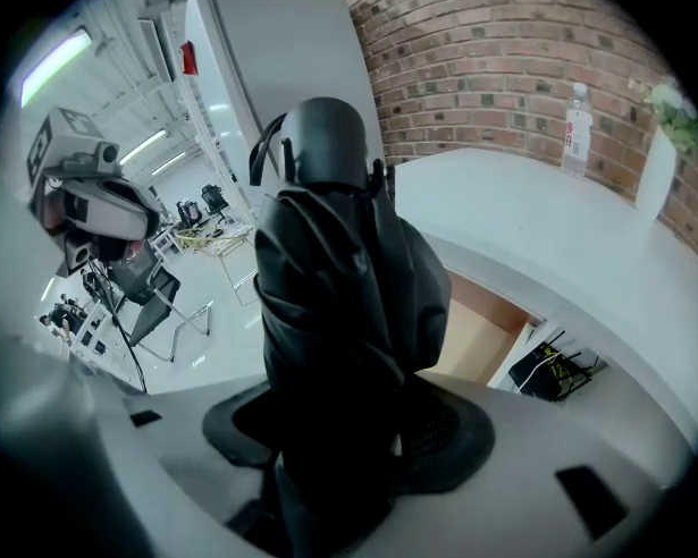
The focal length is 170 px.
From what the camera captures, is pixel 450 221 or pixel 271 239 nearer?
pixel 271 239

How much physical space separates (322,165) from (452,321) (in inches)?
13.52

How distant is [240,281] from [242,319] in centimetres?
47.8

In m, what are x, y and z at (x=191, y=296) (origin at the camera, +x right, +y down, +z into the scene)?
(-1.834, 0.200, 1.569)

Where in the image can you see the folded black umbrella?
[336, 292]

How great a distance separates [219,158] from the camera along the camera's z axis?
0.626m

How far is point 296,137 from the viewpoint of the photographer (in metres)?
0.068

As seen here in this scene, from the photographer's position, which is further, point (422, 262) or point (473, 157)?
point (473, 157)

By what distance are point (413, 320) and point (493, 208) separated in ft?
0.563

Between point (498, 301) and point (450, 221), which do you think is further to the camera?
point (498, 301)

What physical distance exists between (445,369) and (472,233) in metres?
0.264

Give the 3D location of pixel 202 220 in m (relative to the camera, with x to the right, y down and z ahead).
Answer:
(-3.980, -1.605, 3.696)

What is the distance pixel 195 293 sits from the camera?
1.581 metres

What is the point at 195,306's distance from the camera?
1404 mm

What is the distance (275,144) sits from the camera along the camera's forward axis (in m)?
0.399

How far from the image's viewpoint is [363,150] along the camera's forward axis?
76mm

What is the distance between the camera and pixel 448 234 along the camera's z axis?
0.438ft

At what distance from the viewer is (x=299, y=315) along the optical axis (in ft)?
0.216
